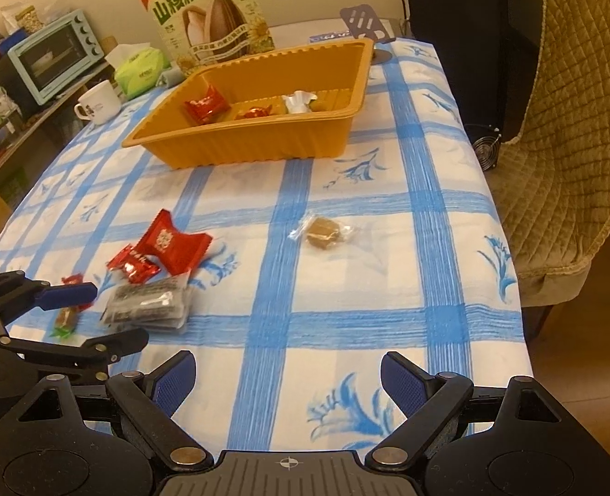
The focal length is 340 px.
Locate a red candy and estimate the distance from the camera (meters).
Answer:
(205,104), 0.429 meters

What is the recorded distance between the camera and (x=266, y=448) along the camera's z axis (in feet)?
0.58

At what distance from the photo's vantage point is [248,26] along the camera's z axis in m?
0.55

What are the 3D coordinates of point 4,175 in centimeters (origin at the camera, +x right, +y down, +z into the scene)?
(-126.9, -34.4, 103.1)

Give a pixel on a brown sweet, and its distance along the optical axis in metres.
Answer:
(322, 230), 0.264 metres

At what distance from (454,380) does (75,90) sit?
1.48m

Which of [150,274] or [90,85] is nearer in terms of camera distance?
[150,274]

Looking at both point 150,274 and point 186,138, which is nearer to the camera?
point 150,274

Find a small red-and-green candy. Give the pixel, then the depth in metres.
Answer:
(67, 319), 0.264 metres

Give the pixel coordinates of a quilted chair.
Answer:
(574,115)

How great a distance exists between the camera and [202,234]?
0.28 meters

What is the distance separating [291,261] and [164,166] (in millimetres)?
261

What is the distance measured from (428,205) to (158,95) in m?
0.62

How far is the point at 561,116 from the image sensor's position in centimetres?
56.1

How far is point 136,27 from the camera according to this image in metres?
1.15

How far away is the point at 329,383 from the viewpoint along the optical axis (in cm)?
19.6

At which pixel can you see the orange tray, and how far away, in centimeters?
[252,139], 32.7 centimeters

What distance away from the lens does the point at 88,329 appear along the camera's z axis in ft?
0.87

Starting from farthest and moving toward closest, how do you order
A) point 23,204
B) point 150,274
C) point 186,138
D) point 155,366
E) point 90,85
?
point 90,85
point 23,204
point 186,138
point 150,274
point 155,366

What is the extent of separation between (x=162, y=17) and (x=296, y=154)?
438 mm

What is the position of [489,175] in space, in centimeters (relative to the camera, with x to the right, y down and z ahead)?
(43.9, -17.8, 72.4)

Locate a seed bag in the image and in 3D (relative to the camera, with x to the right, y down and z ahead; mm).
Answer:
[208, 15], at (-170, -437, 517)

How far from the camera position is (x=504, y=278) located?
0.22m
